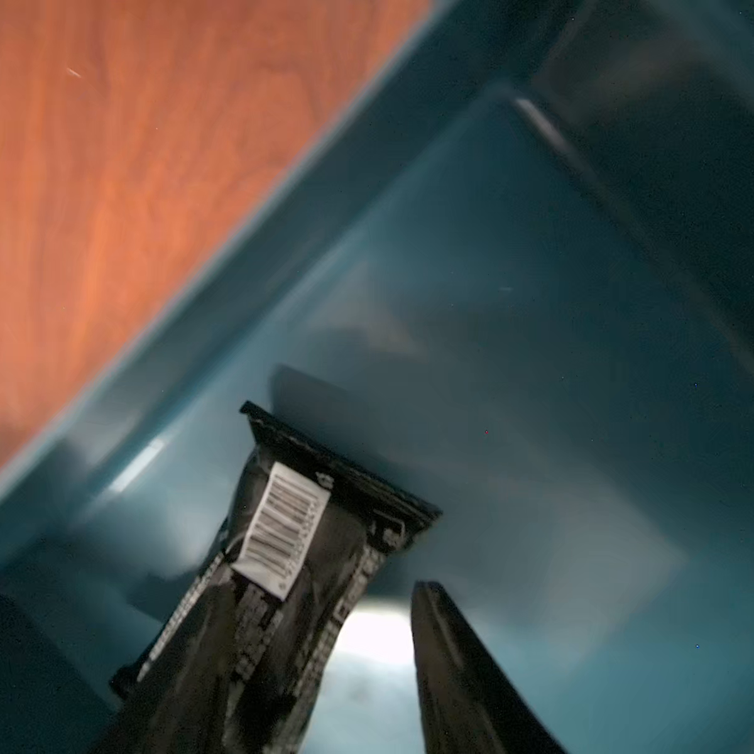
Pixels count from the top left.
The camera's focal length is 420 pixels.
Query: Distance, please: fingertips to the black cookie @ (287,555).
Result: Approximately 1.7 centimetres
